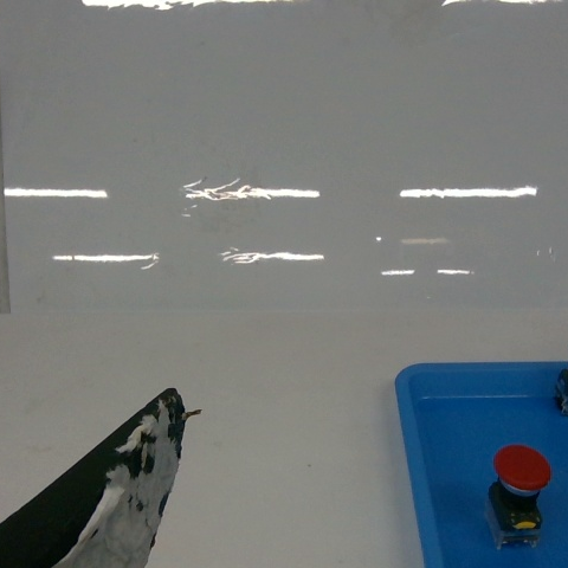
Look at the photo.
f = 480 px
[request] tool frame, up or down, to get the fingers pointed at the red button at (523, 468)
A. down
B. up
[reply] A
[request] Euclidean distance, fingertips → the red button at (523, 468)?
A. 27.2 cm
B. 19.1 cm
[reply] A
